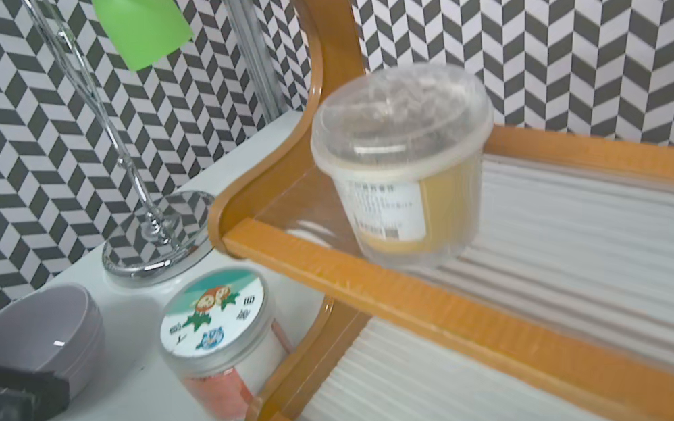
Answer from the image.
Camera-to-spot at pixel column 609, row 167 range (centimetres)? A rough figure will do. Write numbers in words. -> twenty-two centimetres
How far away from the viewer does the spot at pixel column 334, row 403 sit (centimetres)? A rough figure will do. Write numbers in words. -> thirty-three centimetres
Please determine how far apart the spot at pixel column 345, row 34 and the spot at pixel column 612, row 399 are. Answer in centimetres. A rough figure will do. Write numbers in words. -> twenty-four centimetres
What's the depth to the spot at pixel column 345, row 34 (centimetres)? A rough figure will do. Write numbers in words. -> thirty centimetres
Which is at a greater distance from the camera, the spot at pixel column 51, row 257 or the spot at pixel column 612, row 399? -> the spot at pixel column 51, row 257
How far does the spot at pixel column 355, row 163 lie from the point of view of this shot (centimetres)? A rough figure will do. Write numbers in words. -> seventeen centimetres
